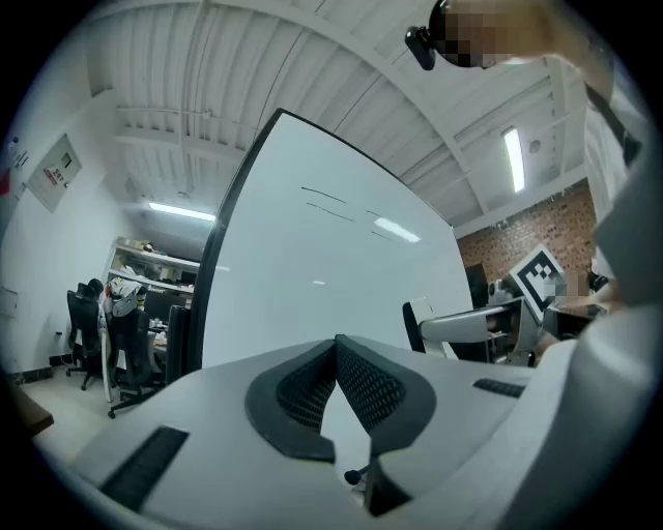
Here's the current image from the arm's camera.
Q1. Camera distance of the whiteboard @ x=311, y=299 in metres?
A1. 0.232

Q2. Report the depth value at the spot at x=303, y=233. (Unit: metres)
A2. 0.260

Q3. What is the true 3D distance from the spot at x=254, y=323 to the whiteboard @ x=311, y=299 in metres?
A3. 0.088

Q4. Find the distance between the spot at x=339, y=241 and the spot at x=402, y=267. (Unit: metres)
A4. 0.206

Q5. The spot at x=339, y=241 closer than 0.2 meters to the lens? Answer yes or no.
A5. no

